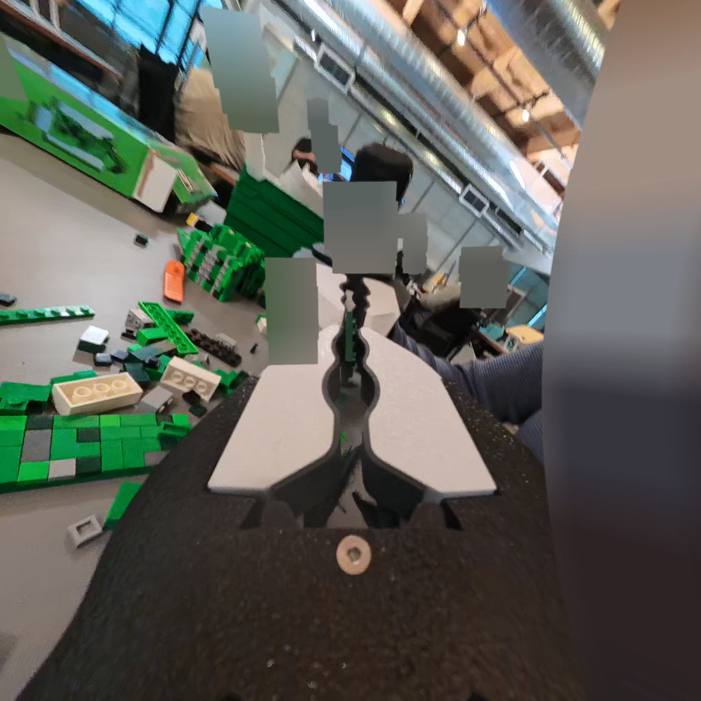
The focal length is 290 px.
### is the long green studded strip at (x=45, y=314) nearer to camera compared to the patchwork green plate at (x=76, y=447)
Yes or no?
no

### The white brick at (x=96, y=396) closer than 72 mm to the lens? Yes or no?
no

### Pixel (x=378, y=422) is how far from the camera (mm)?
79

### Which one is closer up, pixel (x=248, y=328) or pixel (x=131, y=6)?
pixel (x=248, y=328)

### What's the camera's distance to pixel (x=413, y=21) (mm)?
4009

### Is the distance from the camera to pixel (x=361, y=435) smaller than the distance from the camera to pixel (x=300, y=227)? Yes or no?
yes

